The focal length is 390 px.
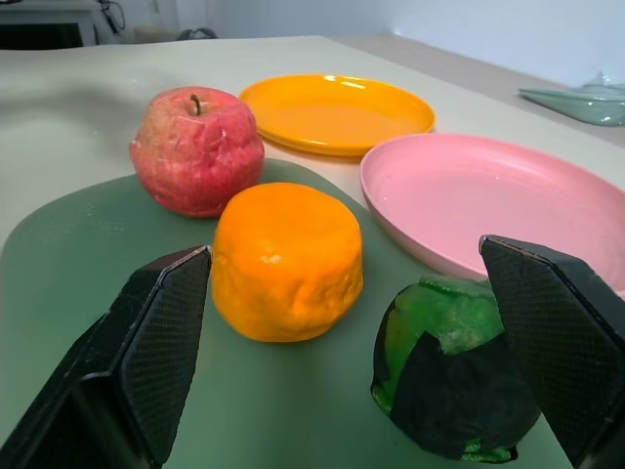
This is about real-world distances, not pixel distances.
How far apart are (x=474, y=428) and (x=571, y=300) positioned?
0.212 feet

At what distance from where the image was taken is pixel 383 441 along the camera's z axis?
0.456 feet

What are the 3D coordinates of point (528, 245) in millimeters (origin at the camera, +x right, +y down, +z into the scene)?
(50, 3, 86)

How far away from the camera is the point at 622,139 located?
44.1cm

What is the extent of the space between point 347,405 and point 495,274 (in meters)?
0.08

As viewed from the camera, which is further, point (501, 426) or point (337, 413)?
point (337, 413)

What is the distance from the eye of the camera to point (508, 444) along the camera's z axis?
116 millimetres

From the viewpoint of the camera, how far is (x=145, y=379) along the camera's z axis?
0.06 m

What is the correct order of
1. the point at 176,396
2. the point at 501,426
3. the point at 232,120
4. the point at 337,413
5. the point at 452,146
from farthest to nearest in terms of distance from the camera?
the point at 452,146
the point at 232,120
the point at 337,413
the point at 501,426
the point at 176,396

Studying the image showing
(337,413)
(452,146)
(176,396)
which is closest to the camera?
(176,396)

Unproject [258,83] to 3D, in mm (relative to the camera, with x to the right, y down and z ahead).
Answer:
(-57, -174, 443)

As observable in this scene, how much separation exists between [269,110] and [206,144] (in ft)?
0.75

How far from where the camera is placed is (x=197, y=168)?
212 millimetres

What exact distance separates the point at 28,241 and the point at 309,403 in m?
0.18

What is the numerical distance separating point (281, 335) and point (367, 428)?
0.05 metres

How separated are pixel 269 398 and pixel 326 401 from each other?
0.02m

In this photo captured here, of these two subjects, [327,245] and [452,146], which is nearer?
[327,245]

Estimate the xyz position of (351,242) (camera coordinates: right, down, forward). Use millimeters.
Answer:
(18, 4, 161)

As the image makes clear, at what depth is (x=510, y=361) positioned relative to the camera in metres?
0.11

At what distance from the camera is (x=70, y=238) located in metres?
0.22

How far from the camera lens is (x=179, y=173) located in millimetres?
212

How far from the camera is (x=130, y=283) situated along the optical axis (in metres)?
0.07
